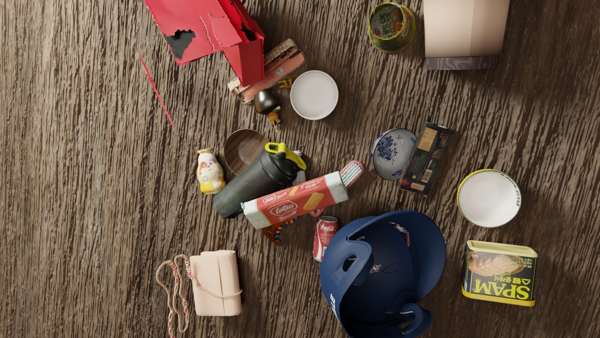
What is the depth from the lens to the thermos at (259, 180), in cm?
96.2
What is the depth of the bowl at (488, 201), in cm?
87.5
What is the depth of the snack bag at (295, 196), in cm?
93.5
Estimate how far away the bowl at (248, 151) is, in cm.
101.3
